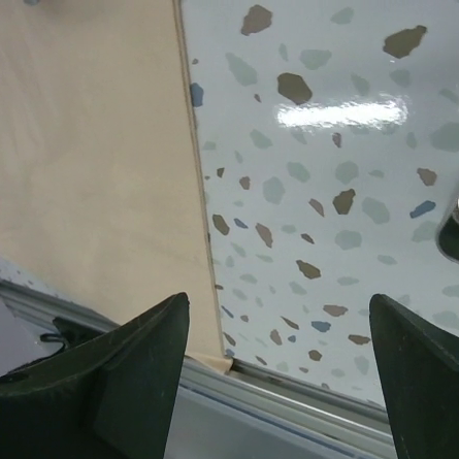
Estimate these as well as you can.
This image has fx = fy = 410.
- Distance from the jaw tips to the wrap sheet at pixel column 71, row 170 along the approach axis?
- Something like 215 millimetres.
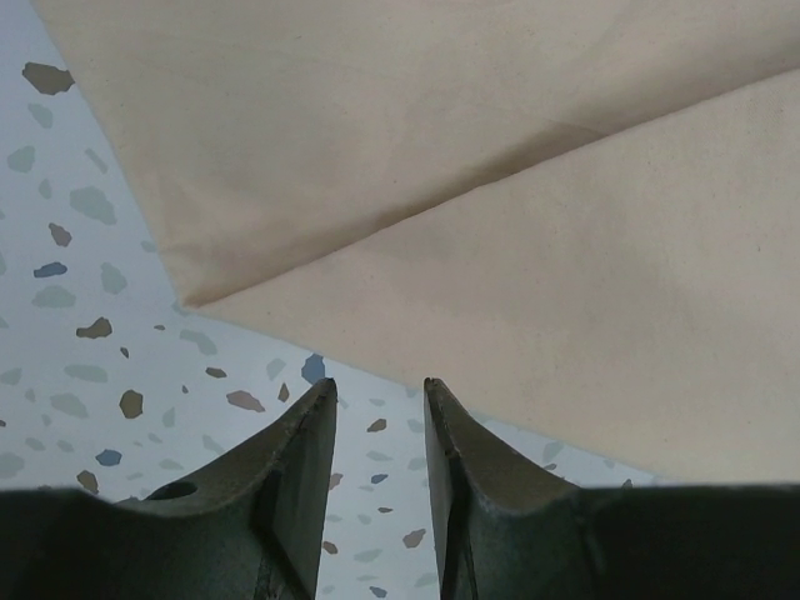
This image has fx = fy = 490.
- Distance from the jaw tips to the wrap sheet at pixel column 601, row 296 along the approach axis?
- Something like 74 millimetres.
